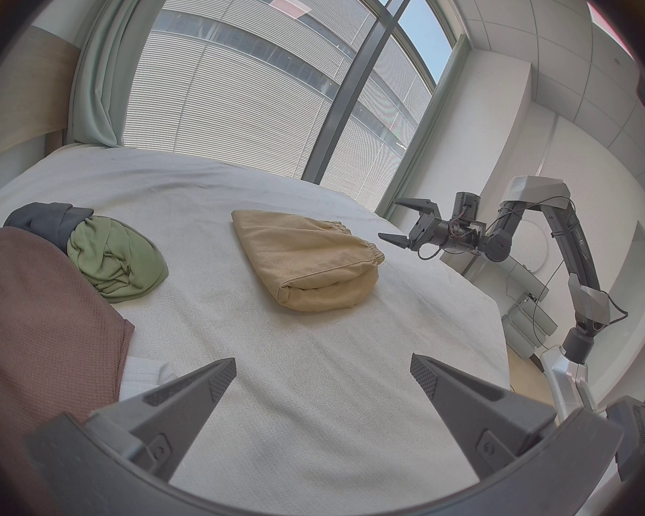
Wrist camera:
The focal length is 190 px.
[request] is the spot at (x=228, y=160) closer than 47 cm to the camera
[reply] No
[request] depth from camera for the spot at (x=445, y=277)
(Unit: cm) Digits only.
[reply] 68.8
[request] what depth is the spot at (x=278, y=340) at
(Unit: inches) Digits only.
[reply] 7.3
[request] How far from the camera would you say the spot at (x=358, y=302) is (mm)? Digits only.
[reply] 296
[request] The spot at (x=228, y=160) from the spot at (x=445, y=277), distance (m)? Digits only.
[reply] 1.346
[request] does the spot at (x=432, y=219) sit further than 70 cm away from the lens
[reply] No
